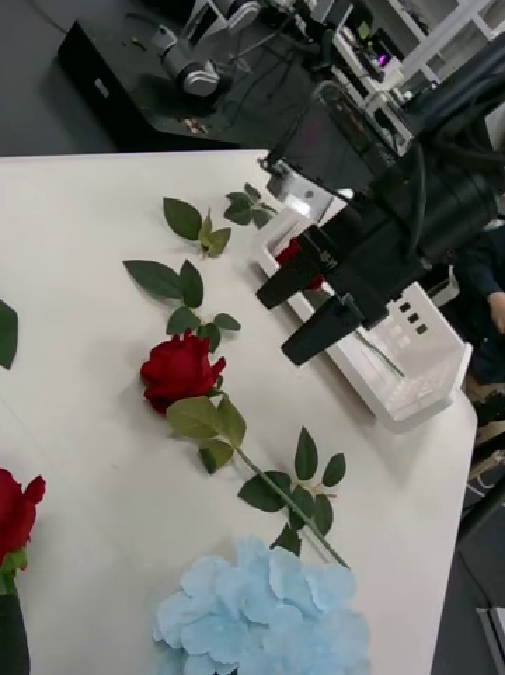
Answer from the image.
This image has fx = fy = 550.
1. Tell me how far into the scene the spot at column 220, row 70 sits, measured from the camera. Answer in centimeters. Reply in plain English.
Around 260.1 cm.
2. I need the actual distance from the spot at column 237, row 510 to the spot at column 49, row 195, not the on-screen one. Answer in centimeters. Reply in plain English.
roughly 39.2 cm
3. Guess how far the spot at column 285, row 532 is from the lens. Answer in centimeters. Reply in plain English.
56.3 cm from the camera.
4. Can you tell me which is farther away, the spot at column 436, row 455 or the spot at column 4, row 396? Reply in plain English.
the spot at column 436, row 455
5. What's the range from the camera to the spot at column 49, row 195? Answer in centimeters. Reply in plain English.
The spot at column 49, row 195 sits about 60.9 cm away.
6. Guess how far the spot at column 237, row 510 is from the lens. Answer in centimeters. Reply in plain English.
That's 53.7 cm.
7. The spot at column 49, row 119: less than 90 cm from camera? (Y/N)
N.
